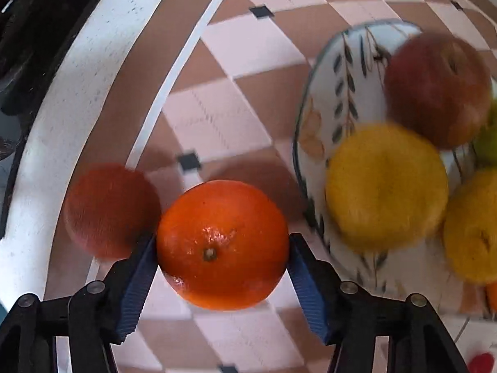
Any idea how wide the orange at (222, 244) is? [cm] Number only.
5.4
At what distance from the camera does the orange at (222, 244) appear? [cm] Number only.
9.1
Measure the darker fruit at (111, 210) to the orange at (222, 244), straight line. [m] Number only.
0.057
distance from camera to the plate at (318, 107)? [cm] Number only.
11.8
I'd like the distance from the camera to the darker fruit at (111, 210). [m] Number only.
0.112
